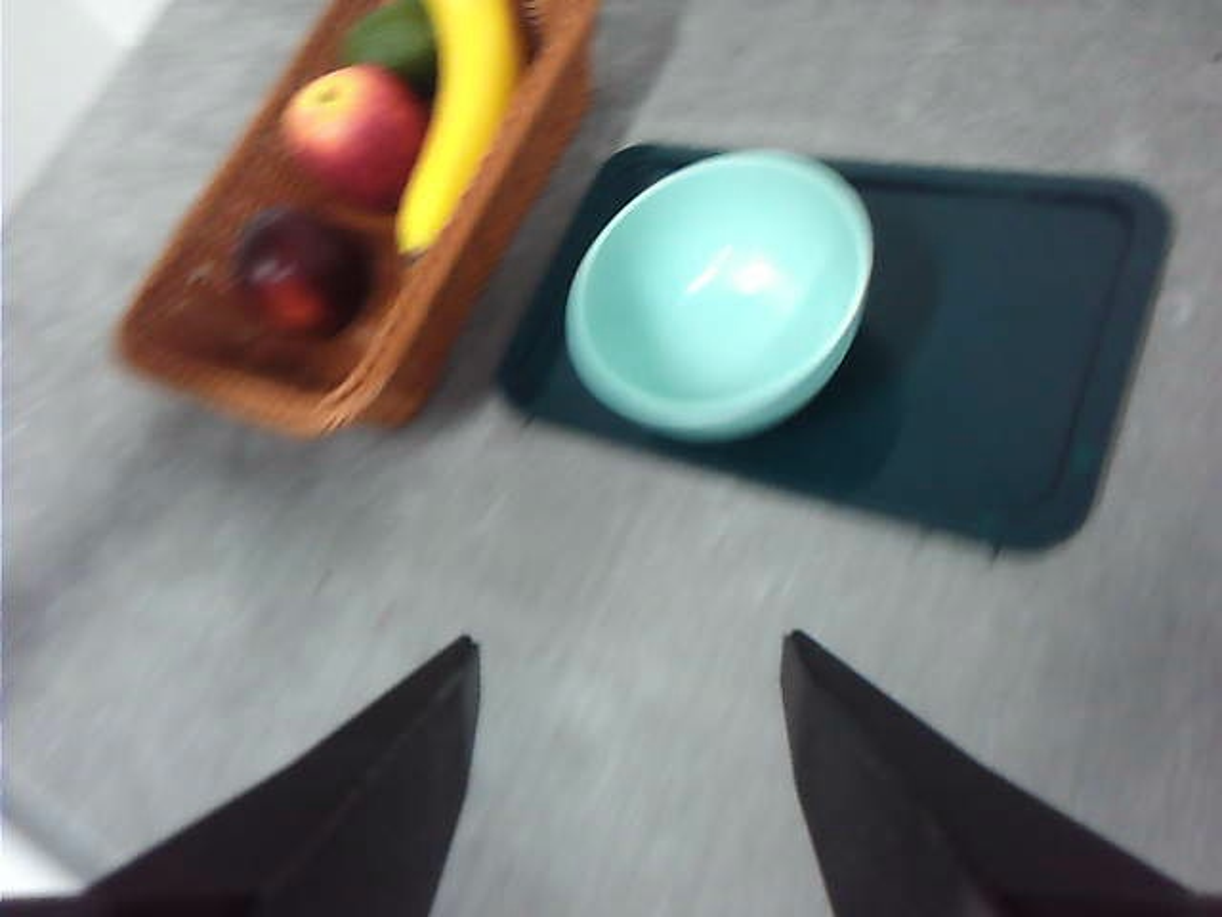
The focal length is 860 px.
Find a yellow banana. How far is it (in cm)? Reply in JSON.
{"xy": [463, 98], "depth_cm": 43.6}
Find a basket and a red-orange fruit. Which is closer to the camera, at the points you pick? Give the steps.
Basket: pixel (373, 373), depth ≈ 38.2 cm
Red-orange fruit: pixel (354, 130), depth ≈ 44.5 cm
Depths: 38.2 < 44.5
Closer to the camera: basket
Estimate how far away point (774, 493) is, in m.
0.36
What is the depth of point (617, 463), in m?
0.39
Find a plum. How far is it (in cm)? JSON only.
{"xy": [296, 274], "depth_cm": 43.9}
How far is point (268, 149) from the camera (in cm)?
49.8
